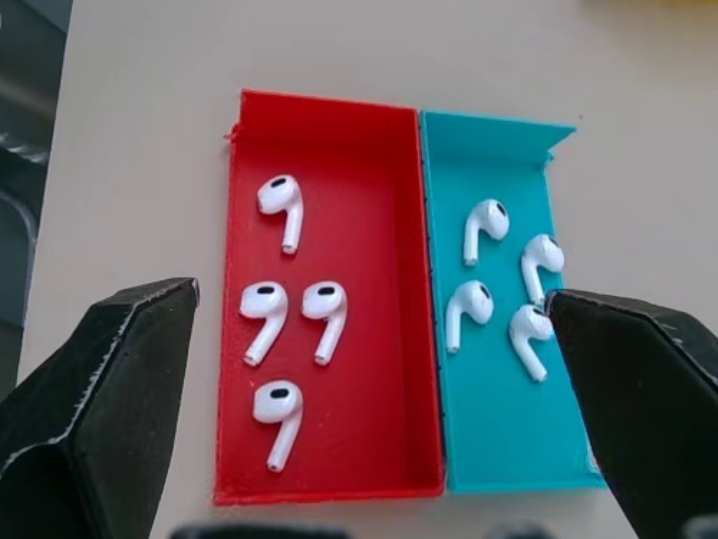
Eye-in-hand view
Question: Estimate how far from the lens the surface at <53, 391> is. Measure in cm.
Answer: 6.0

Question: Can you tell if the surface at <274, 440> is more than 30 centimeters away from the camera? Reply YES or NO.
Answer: NO

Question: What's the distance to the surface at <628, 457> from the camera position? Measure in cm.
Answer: 8.2

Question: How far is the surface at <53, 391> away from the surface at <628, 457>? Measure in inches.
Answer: 3.0

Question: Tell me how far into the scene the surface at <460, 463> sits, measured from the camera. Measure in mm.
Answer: 218

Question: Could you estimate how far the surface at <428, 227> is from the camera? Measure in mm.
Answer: 220

